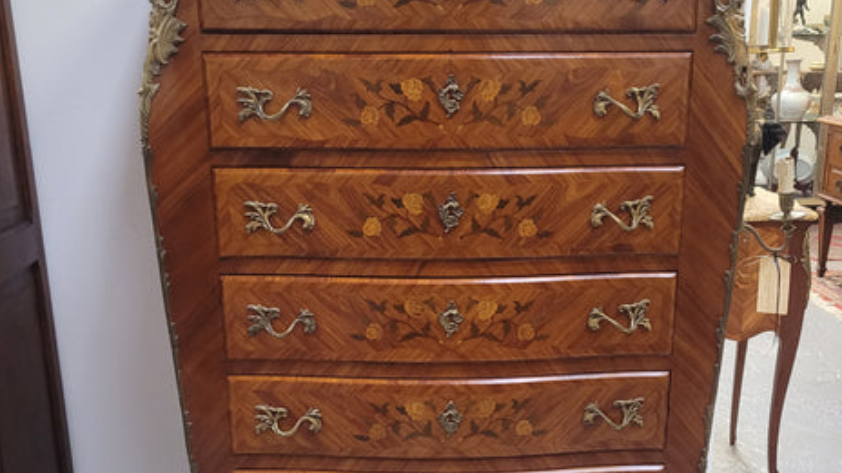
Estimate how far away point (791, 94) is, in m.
4.506
